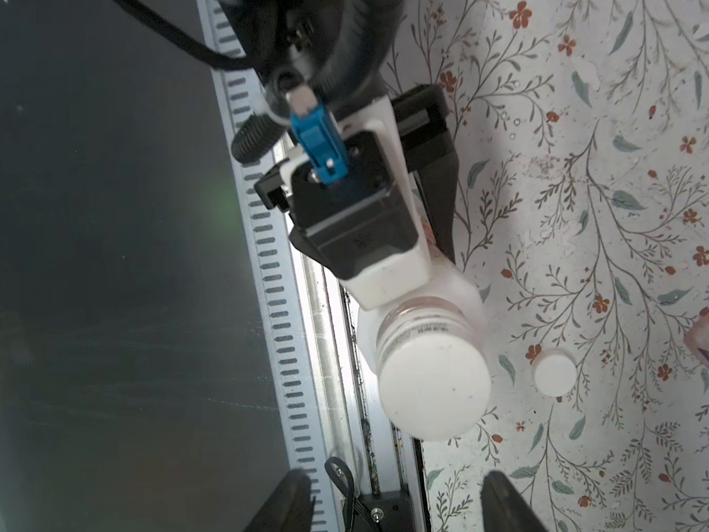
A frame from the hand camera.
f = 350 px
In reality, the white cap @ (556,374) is 4.1 centimetres wide.
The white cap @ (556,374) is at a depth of 32.4 centimetres.
